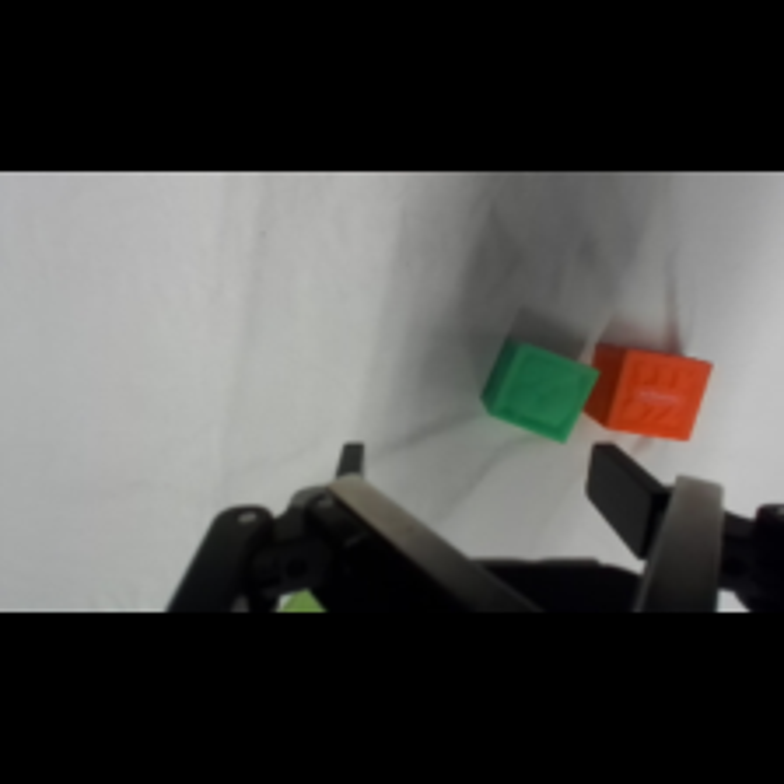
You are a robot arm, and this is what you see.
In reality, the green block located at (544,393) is 6.6 centimeters wide.
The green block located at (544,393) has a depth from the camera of 30.5 centimeters.
